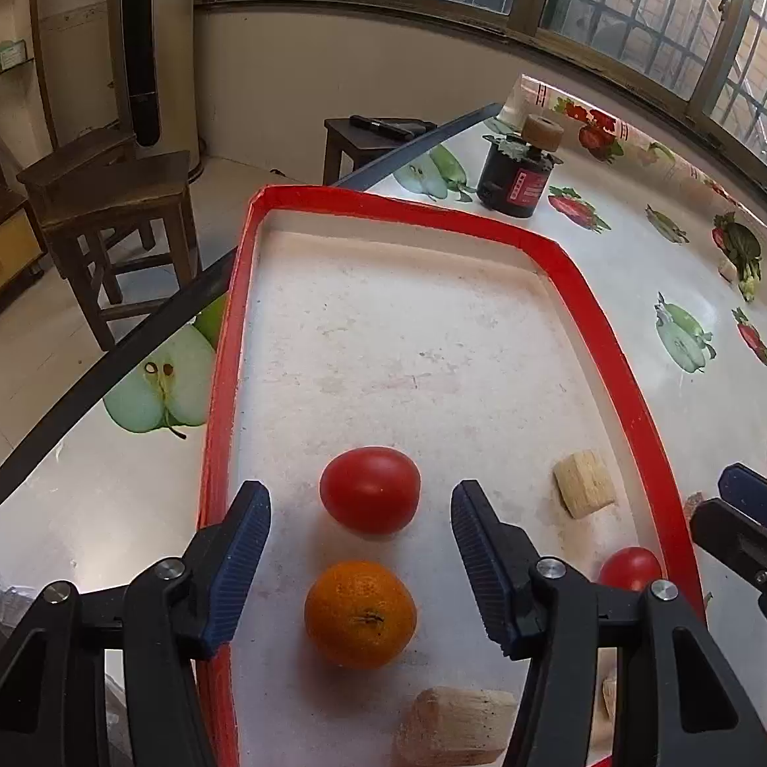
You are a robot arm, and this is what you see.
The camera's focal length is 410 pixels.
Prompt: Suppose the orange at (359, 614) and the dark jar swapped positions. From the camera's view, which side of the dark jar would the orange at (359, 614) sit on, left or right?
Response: Right.

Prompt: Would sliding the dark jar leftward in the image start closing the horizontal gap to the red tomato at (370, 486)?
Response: Yes.

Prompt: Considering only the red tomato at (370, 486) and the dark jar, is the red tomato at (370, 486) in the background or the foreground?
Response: The foreground.

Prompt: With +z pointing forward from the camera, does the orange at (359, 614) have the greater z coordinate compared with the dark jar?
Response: No.

